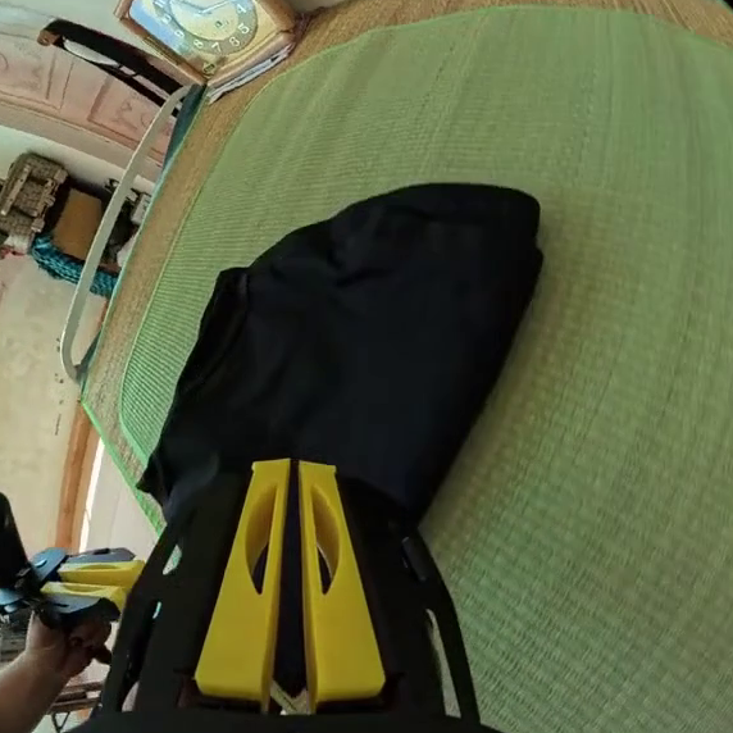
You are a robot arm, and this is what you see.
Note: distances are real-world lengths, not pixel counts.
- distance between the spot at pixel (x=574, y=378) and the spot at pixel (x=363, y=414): 14.2 centimeters
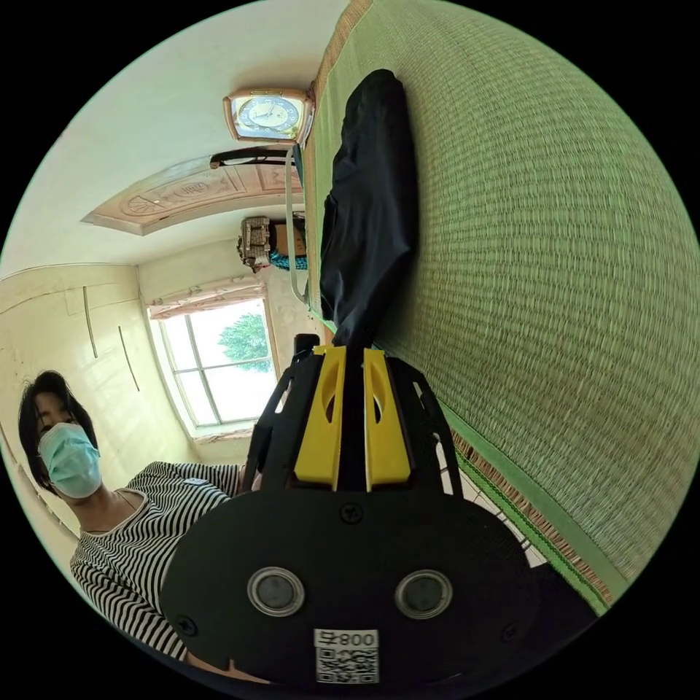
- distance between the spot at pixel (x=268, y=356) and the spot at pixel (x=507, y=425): 384.7 centimeters
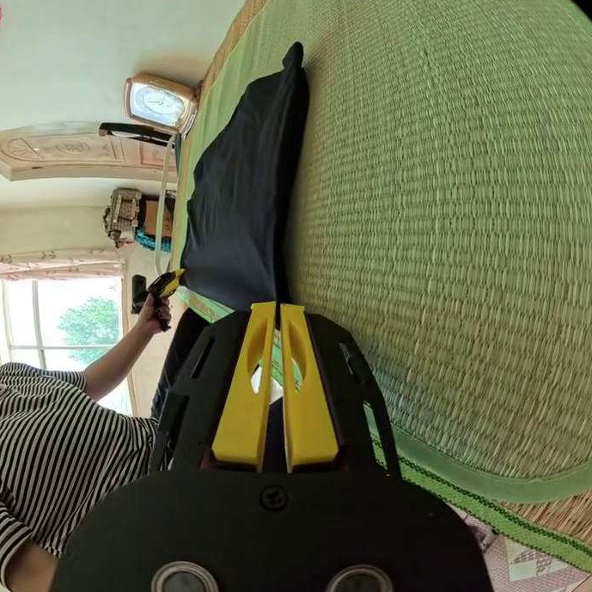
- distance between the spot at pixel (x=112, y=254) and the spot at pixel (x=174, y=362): 311.5 centimeters
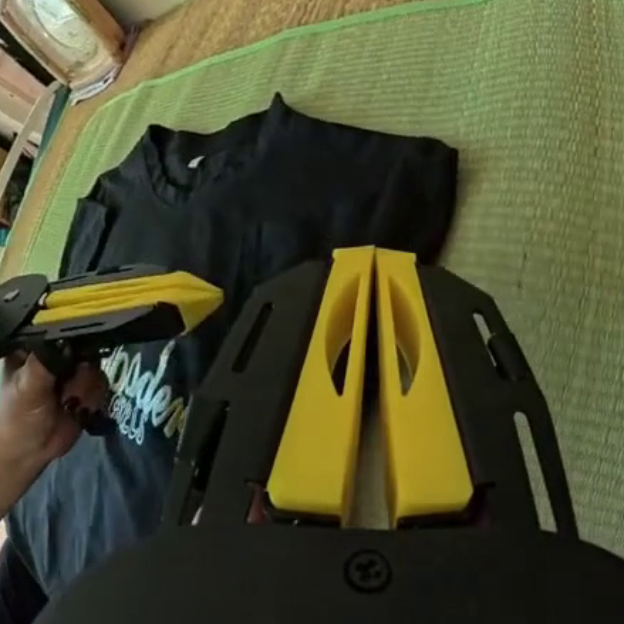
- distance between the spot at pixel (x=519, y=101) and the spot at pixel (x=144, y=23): 99.8 centimeters
